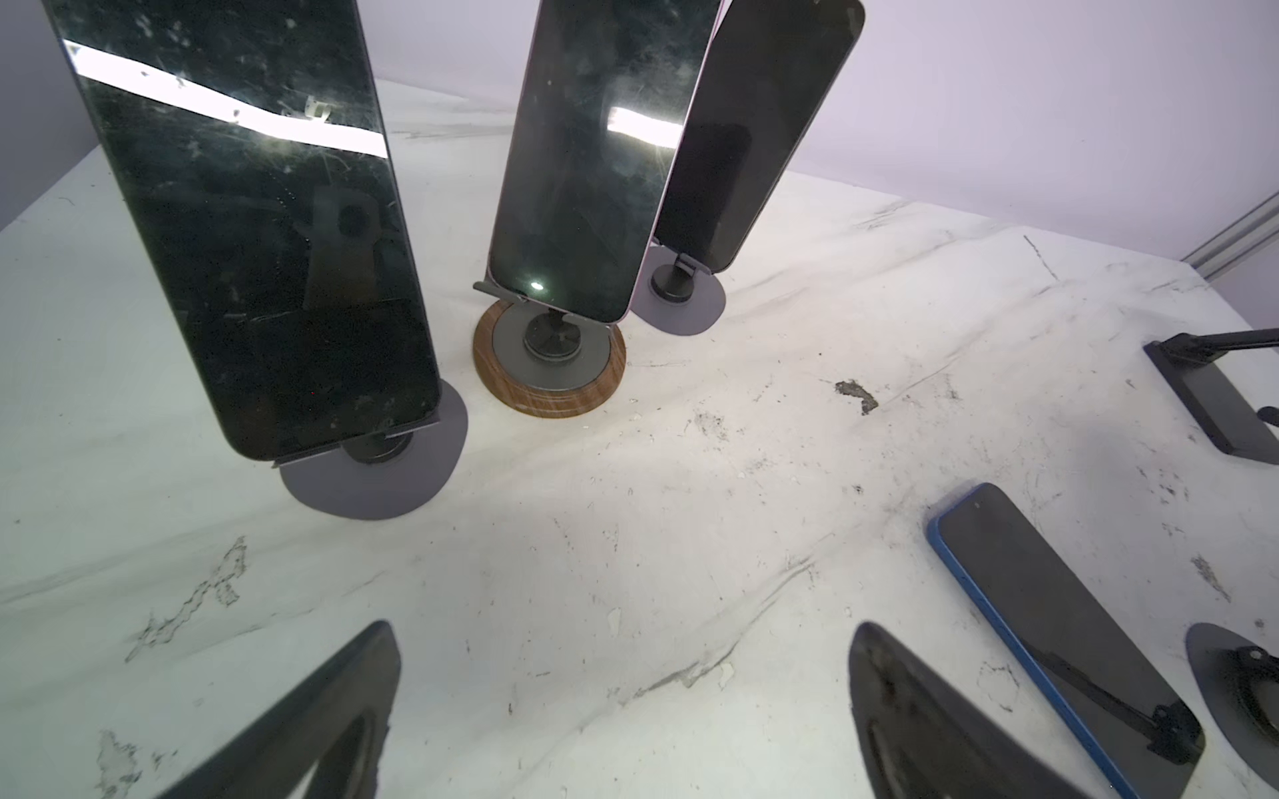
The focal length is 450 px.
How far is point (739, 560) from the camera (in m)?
0.238
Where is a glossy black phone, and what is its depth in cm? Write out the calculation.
Position in the image: (615, 56)
Opposite edges: (515, 120), (671, 164)
Apparent size = sqrt((671 - 515)**2 + (164 - 120)**2) = 162 px
Real size ~ 7.0 cm
Distance from the camera = focal length * real size / apparent size = 450 * 7.0 / 162 = 19.4 cm
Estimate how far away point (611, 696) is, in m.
0.193
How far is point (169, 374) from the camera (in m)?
0.227
